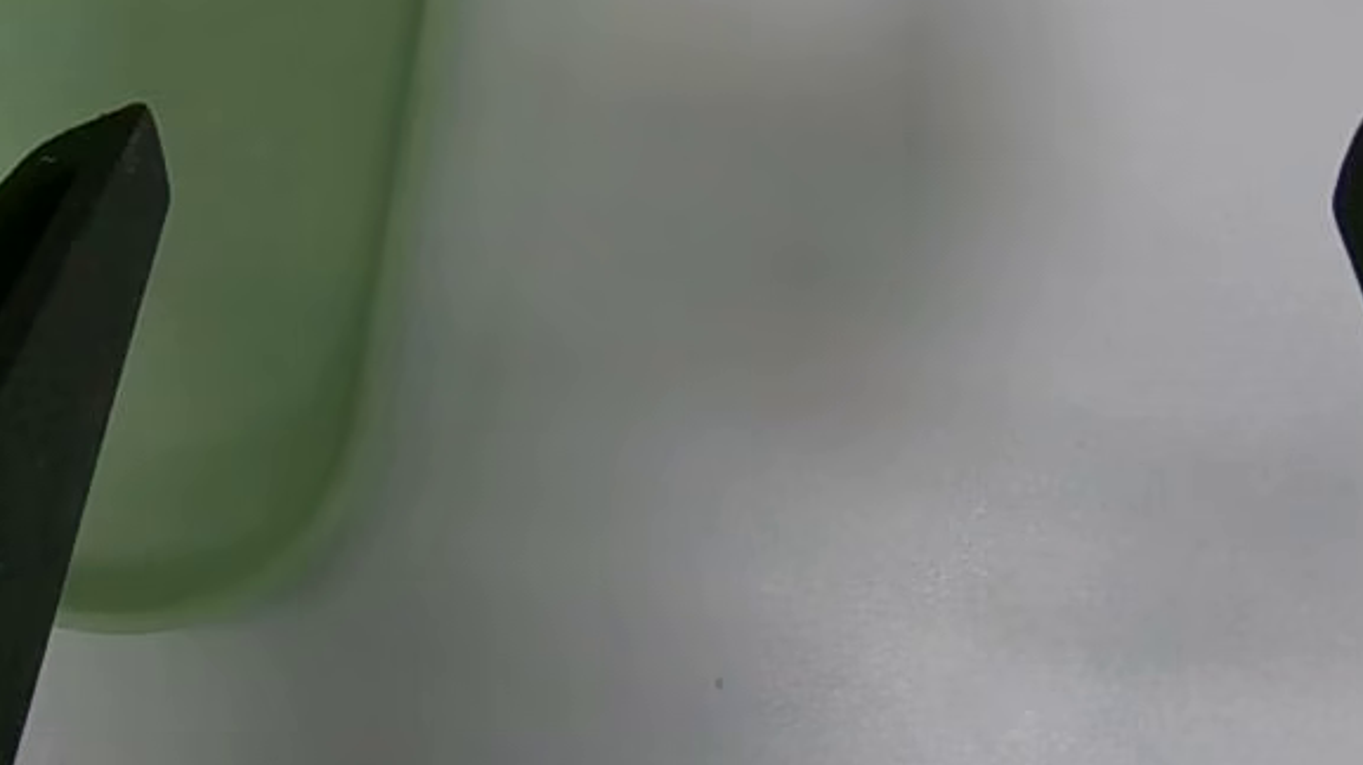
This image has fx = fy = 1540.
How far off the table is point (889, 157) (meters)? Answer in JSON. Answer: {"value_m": 0.000}
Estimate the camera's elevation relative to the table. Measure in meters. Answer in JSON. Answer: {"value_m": 0.218}
